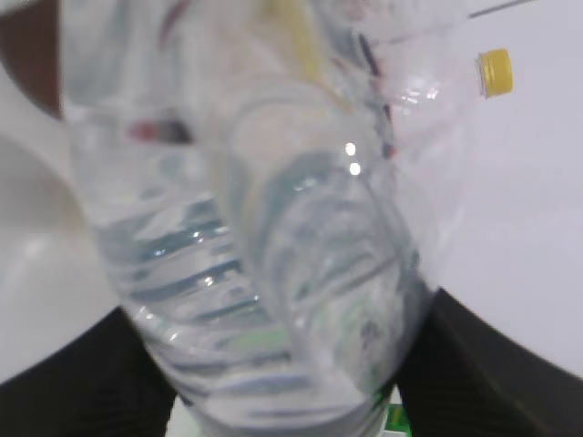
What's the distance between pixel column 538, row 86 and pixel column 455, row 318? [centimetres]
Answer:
32.9 cm
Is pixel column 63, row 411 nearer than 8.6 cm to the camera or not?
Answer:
yes
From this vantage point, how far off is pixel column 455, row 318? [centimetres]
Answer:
8.7 cm
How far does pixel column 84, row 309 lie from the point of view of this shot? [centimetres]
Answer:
28.5 cm
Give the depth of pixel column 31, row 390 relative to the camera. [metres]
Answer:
0.067 m
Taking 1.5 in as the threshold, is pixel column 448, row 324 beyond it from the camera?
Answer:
yes
